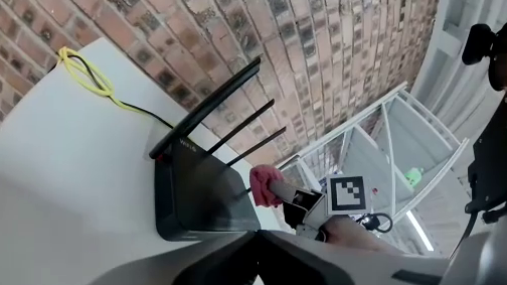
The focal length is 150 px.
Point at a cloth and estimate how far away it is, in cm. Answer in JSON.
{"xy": [261, 183], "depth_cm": 31.1}
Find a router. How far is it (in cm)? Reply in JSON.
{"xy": [195, 196], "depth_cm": 20.9}
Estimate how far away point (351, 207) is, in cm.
20.5
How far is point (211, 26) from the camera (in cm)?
31.0
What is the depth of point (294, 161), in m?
0.947
